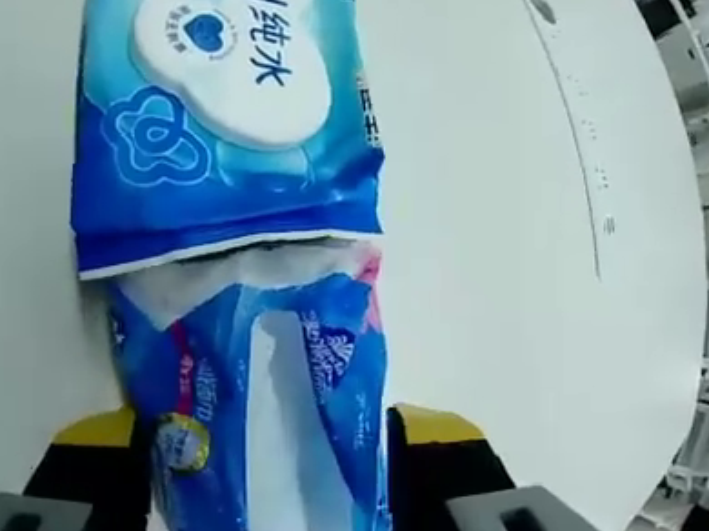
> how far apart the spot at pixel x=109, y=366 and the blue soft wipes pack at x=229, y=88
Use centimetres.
approximately 11.4 cm
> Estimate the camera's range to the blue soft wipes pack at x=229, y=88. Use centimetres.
approximately 10.6 cm
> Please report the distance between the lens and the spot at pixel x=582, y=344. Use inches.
approximately 10.3 in
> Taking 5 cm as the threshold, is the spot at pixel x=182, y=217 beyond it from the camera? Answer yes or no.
yes
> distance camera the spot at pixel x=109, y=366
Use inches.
approximately 4.9 in
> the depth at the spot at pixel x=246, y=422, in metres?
approximately 0.091 m
